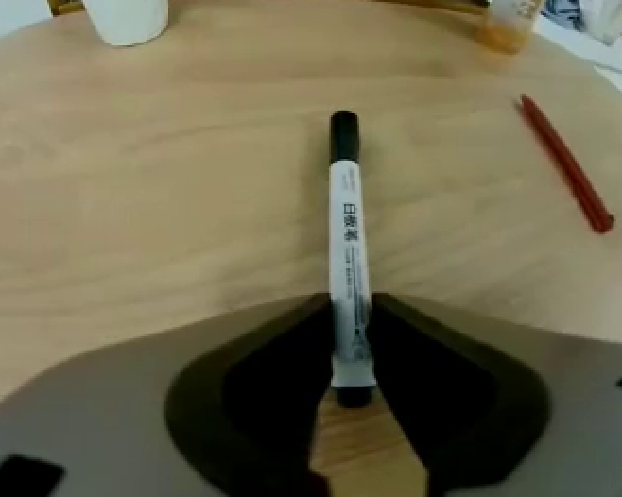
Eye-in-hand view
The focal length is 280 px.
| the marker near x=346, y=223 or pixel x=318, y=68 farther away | Pixel x=318, y=68. |
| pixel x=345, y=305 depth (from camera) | 0.120 meters. |
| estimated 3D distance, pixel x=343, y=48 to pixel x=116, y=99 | 0.186 meters. |
